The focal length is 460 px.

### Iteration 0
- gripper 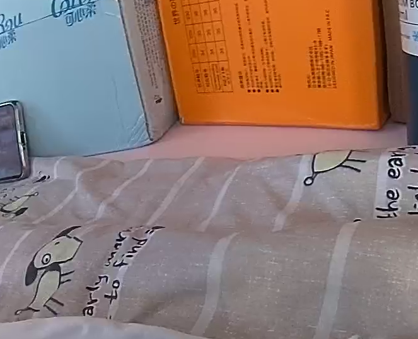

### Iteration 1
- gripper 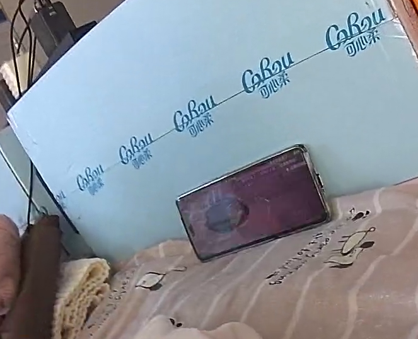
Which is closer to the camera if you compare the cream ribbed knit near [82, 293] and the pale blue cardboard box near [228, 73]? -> the pale blue cardboard box
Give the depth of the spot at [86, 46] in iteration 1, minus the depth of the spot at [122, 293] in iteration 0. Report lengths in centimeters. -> 28.8 cm
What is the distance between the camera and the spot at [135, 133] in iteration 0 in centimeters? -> 42.0 cm
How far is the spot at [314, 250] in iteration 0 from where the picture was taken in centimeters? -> 17.7 cm
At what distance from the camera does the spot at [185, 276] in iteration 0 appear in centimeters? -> 19.0 cm
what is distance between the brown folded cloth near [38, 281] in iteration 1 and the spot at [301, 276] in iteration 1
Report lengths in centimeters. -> 34.9 cm
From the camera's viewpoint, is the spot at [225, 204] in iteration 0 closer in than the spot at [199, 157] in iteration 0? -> yes
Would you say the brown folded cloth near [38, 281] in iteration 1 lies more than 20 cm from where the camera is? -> yes
